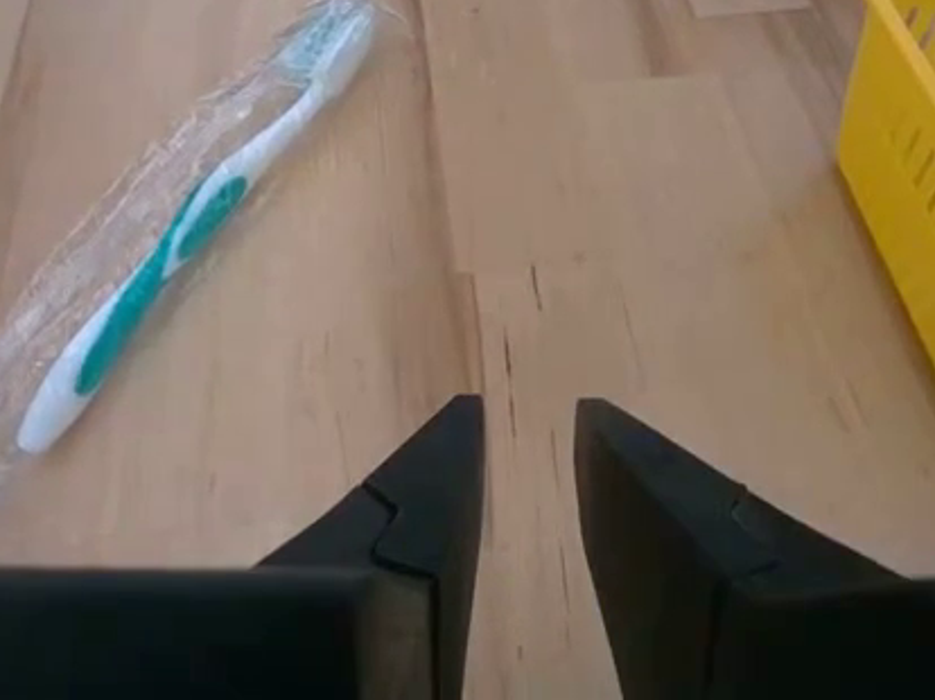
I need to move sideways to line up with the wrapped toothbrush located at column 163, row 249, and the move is 9.3 centimeters to the left.
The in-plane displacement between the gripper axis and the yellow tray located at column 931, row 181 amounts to 9.2 centimeters to the right and 2.3 centimeters up.
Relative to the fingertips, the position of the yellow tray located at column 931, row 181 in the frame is higher.
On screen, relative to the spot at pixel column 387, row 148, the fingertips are lower.
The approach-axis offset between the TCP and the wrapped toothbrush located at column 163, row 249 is 9.0 centimeters.
